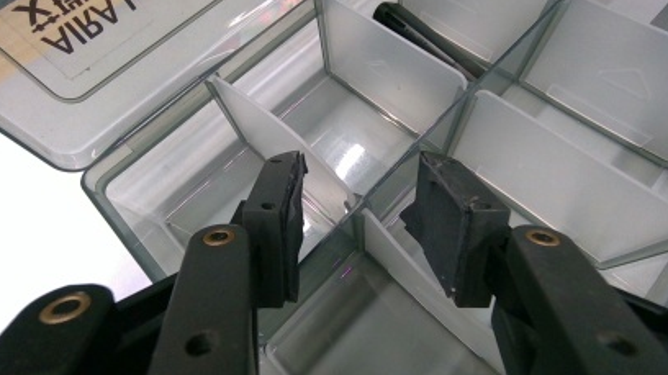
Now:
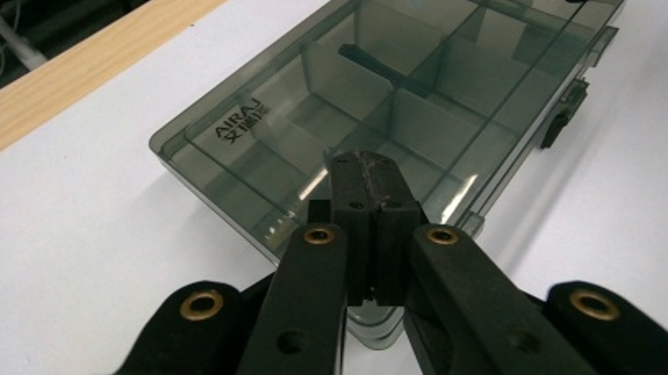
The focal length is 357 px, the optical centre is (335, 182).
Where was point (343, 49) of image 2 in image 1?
[382, 13]
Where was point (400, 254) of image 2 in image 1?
on the gripper
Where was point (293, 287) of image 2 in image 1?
on the gripper
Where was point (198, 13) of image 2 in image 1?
out of view
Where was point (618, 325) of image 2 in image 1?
on the gripper
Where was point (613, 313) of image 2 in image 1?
on the gripper
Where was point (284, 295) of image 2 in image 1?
on the gripper
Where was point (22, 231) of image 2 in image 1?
out of view
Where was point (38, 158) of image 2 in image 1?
out of view
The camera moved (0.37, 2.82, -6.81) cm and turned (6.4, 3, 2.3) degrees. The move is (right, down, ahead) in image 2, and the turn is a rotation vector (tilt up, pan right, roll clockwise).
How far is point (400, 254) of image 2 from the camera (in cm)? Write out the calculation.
Same point in image 1: it moves with the camera, so can't triangulate
Estimated depth ~ 8.3 cm
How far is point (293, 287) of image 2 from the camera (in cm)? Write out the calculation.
Same point in image 1: it moves with the camera, so can't triangulate
Estimated depth ~ 6.0 cm
